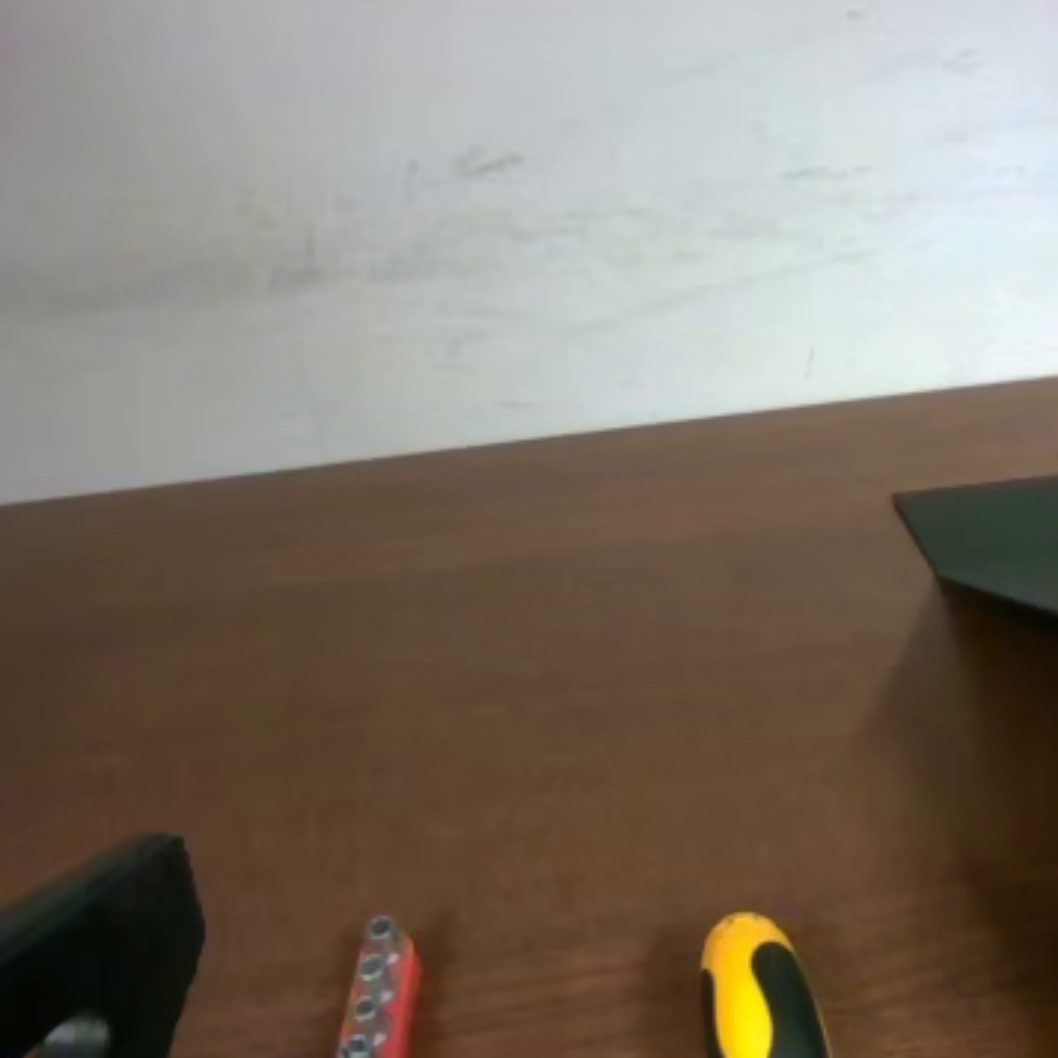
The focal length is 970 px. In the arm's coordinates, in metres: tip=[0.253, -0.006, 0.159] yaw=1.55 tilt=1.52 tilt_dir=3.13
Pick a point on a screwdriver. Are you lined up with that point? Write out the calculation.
Screwdriver: at (747, 1008)
Spot straight below the gripper: below the image
Offset right in the image ≈ 0.009 m
Offset up in the image ≈ 0.083 m
Image right, in the arm's axes = (cos(yaw), sin(yaw)) = (cos(1.55), sin(1.55)) = (0.021, 1.000)
Image up, in the arm's axes = (-sin(yaw), cos(yaw)) = (-1.000, 0.021)
Move = offset right × image right + offset up × image up = 0.009 × (0.021, 1.000) + 0.083 × (-1.000, 0.021) = (-0.083, 0.011) m
Target = tip + move = (0.253, -0.006) + (-0.083, 0.011) = (0.170, 0.005) m
Length of the move = √((-0.083)² + 0.011²) = 0.084 m
Lined up (within 0.02 m)? 0.084 ≥ 0.02, so no
